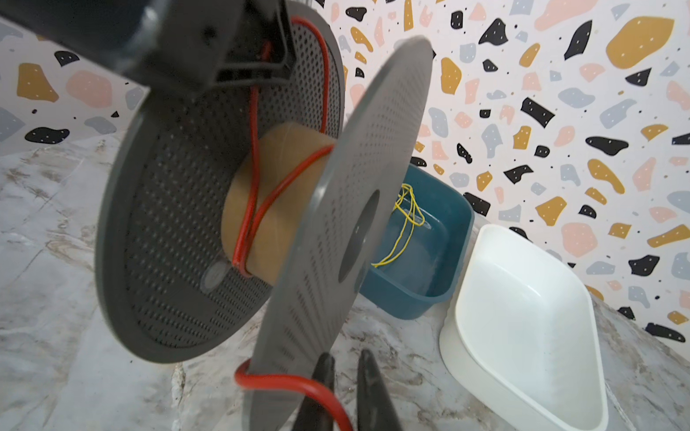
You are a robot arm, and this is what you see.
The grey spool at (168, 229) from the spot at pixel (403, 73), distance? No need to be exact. around 109 millimetres
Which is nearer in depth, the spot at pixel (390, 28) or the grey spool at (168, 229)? the grey spool at (168, 229)
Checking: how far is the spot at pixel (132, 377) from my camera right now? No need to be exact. around 263 millimetres
